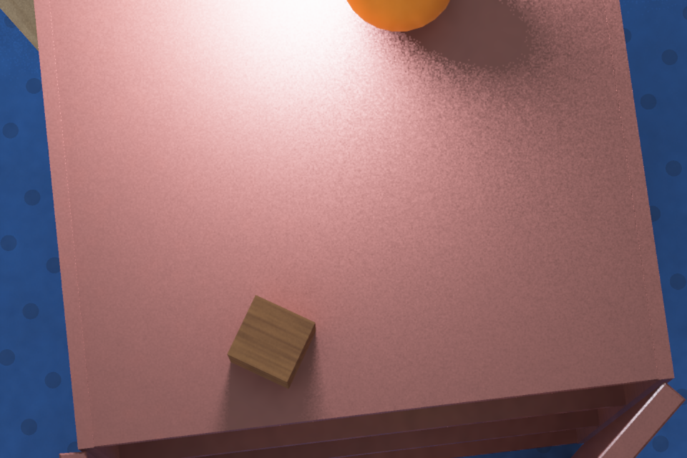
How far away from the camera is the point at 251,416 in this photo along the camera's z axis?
1138 mm

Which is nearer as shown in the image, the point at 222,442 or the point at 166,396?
the point at 166,396

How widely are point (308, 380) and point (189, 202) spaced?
0.11 m

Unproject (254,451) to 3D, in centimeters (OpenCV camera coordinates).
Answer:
(-5.6, 14.0, 140.3)

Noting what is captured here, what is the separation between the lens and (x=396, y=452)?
153.7 cm

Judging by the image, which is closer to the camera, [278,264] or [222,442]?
[278,264]

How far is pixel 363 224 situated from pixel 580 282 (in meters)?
0.12

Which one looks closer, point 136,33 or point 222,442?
point 136,33

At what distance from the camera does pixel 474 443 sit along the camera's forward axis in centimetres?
153.8

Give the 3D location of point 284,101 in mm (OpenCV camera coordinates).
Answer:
(-31, -67, 1167)

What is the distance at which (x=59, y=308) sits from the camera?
5.129 feet

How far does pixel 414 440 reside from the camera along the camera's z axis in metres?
1.40

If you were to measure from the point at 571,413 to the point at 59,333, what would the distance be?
37.8 centimetres

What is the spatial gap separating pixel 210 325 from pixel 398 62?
16.9 centimetres

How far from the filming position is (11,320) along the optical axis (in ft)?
5.12

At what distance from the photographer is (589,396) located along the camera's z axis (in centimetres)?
127.4

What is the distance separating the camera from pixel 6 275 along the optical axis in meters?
1.57
